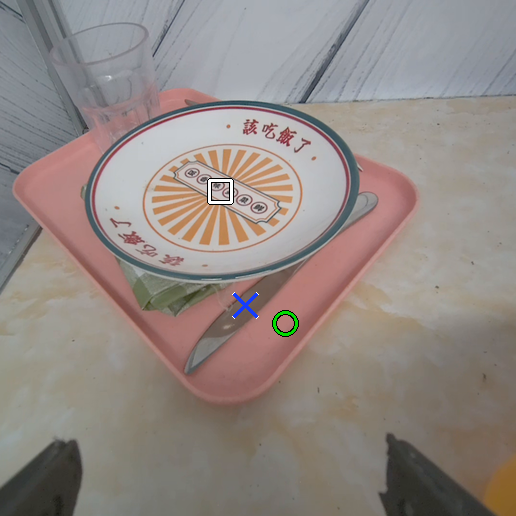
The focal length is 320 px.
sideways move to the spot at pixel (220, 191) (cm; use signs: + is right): 0.4
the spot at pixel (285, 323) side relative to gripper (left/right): right
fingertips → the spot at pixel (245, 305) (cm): 11.2
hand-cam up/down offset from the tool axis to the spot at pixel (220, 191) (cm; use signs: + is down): -1.9
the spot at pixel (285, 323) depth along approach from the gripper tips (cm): 9.7
